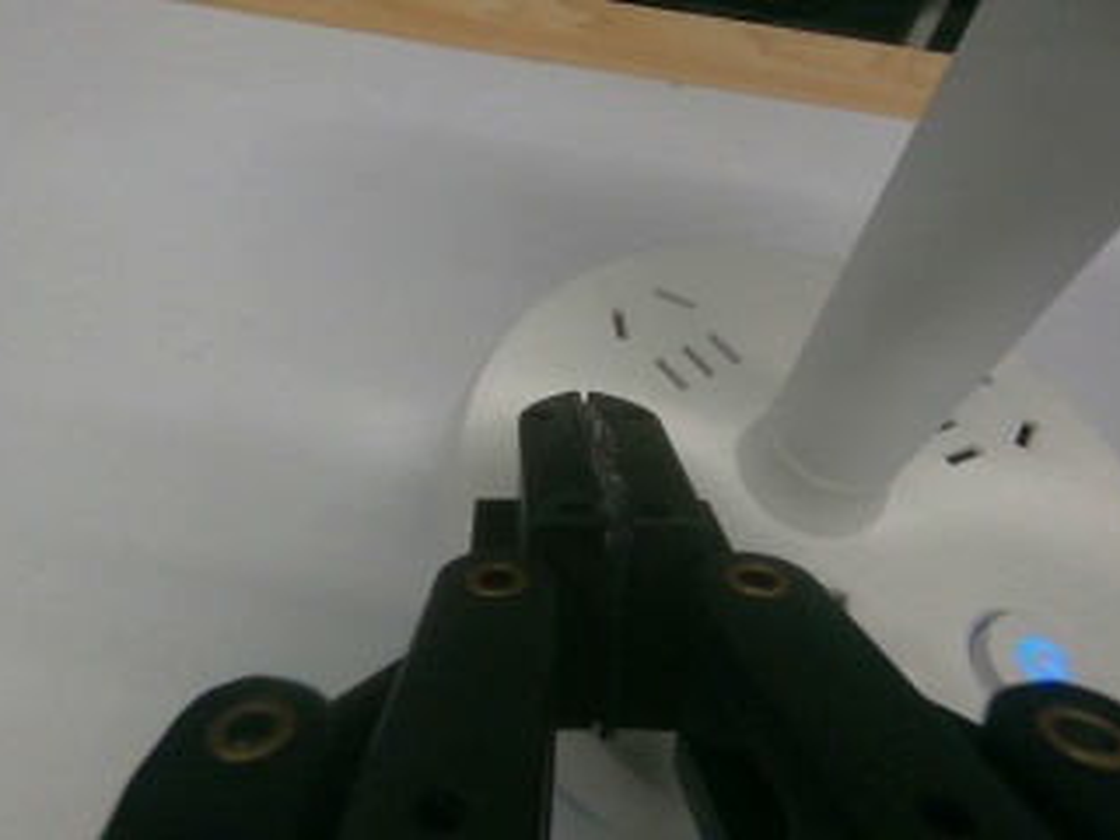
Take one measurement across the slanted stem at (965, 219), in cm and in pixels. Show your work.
Actual size ≈ 2.2 cm
Opposite edges: (898, 161), (1056, 299)
Size in pixels = √((1056 - 898)² + (299 - 161)²) = 210 px
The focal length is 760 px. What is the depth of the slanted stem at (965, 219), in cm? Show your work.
Depth = focal length · actual size / size in pixels = 760 · 2.2 / 210 = 8.0 cm
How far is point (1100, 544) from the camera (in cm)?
11.9
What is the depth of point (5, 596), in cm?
13.2
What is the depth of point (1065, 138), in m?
0.067
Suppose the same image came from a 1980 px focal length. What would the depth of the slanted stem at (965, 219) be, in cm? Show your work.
Depth = focal length · actual size / size in pixels = 1980 · 2.2 / 210 = 20.7 cm
